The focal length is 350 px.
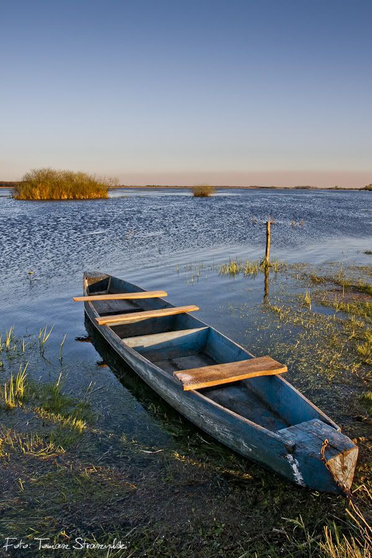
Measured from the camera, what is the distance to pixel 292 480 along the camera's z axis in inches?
144

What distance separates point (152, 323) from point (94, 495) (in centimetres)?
447

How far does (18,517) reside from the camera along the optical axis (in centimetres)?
345

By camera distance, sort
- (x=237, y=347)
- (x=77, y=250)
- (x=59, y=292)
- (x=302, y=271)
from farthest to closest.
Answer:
(x=77, y=250), (x=302, y=271), (x=59, y=292), (x=237, y=347)

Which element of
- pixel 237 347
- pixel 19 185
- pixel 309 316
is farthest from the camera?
pixel 19 185

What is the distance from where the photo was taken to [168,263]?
50.3ft

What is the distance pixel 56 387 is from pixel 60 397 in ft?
0.87

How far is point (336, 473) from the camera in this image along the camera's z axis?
333 centimetres

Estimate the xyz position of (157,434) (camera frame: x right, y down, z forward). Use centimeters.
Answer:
(-39, 212, 479)

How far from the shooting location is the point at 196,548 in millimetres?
3154

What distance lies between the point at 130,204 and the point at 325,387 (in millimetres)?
45357

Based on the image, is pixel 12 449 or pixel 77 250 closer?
pixel 12 449

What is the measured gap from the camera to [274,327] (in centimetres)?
834

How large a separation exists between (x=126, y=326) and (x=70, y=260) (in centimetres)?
882

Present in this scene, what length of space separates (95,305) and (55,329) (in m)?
1.30

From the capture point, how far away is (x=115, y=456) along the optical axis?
4305mm

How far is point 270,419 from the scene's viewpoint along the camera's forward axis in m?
4.71

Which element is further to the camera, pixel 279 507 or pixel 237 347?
pixel 237 347

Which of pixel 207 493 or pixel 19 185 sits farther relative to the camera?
pixel 19 185

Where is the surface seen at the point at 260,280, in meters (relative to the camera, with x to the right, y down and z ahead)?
(2.70, 0.06, 12.69)

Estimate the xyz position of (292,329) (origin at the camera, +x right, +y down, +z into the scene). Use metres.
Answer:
(2.48, 1.18, 8.18)

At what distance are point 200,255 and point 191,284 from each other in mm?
5233

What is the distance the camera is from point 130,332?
7.89m
